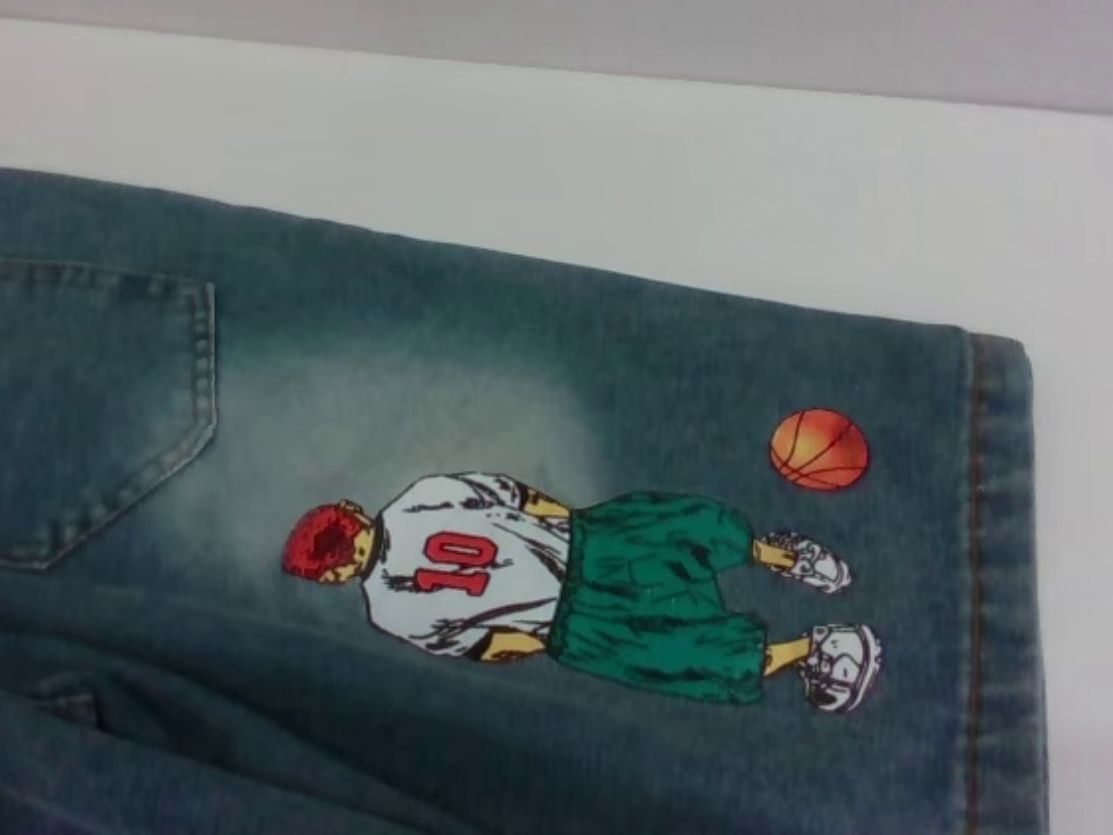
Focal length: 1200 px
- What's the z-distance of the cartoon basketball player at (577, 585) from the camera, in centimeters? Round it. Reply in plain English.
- 33 cm, roughly.
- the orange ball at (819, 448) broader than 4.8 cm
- no
